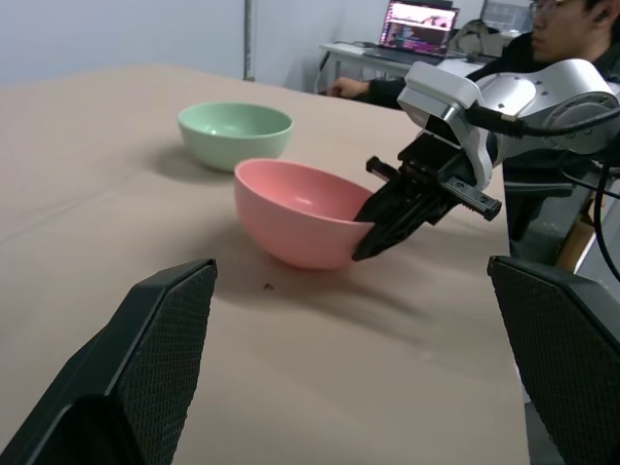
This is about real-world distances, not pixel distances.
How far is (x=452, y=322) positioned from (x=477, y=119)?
0.459ft

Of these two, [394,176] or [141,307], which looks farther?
[394,176]

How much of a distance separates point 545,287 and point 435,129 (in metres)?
0.23

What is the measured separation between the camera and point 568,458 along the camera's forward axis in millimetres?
69

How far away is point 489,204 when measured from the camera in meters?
0.28

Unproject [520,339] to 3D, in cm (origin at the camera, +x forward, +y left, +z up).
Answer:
(8.6, -4.6, -2.3)

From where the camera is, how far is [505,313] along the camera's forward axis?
0.306ft

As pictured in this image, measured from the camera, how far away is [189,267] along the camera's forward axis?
0.296 ft

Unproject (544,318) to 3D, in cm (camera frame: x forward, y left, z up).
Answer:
(7.8, -4.6, -1.7)

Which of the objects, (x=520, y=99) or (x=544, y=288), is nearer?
(x=544, y=288)

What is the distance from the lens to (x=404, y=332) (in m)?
0.28

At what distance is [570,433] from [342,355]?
191mm

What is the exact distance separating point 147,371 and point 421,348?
0.23 metres

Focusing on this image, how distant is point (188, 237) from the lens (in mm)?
343

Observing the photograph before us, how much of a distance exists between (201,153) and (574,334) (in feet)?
1.40

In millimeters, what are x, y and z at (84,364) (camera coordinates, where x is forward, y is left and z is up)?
(60, 34, -20)

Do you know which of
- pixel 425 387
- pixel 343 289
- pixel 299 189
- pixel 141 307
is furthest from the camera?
pixel 299 189

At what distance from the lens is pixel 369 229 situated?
29.5 centimetres

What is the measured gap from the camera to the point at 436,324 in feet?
0.93

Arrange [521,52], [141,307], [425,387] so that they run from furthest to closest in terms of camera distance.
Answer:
[521,52] > [425,387] > [141,307]

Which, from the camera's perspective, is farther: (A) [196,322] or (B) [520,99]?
(B) [520,99]

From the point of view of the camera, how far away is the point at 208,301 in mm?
97

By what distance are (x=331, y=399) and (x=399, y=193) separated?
158mm
